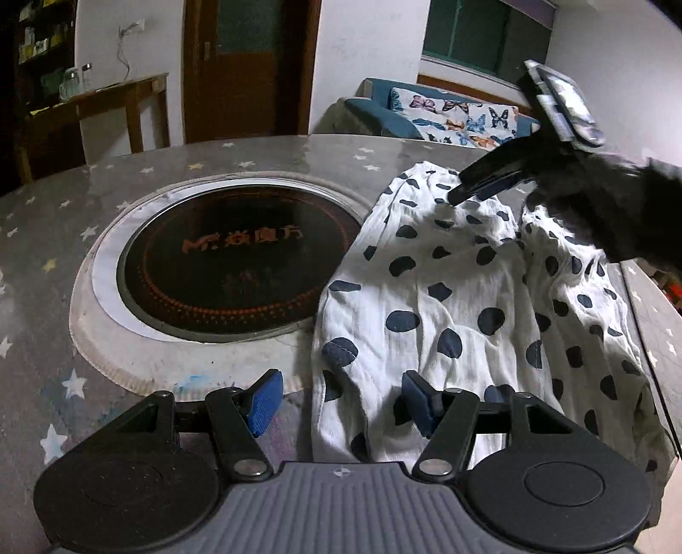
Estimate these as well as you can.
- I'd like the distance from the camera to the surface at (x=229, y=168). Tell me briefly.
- The scene depth at the surface at (x=229, y=168) is 387 millimetres.
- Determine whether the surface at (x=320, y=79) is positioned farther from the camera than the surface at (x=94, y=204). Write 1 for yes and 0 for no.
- 1
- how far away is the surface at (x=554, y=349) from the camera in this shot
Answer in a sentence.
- From the lens, the surface at (x=554, y=349) is about 189 millimetres away.
